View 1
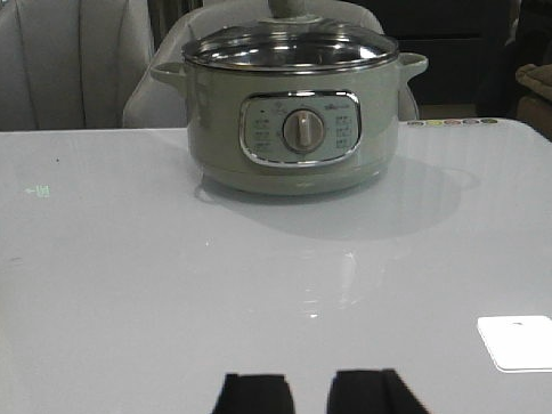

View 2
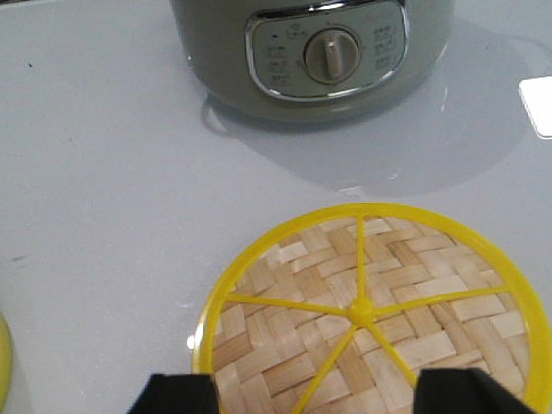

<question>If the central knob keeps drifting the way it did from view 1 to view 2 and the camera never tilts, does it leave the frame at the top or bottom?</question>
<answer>top</answer>
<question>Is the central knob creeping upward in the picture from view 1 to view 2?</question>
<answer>yes</answer>
